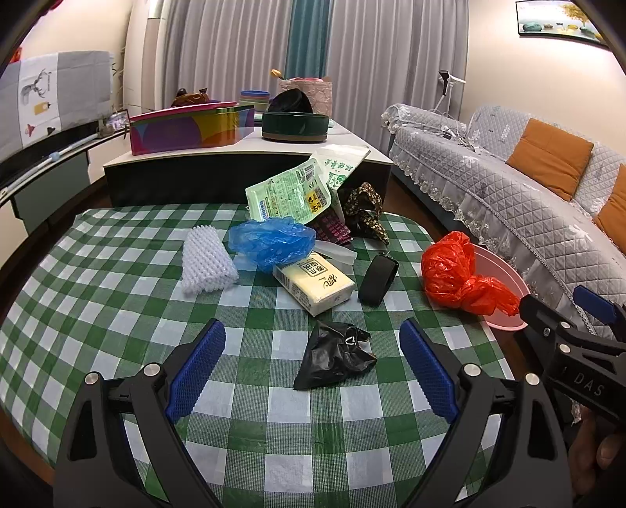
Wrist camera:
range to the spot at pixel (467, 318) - 239 mm
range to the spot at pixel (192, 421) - 133 mm
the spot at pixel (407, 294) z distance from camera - 269 mm
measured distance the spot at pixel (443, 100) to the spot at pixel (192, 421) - 2533 mm
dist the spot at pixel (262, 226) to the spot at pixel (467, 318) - 260 mm
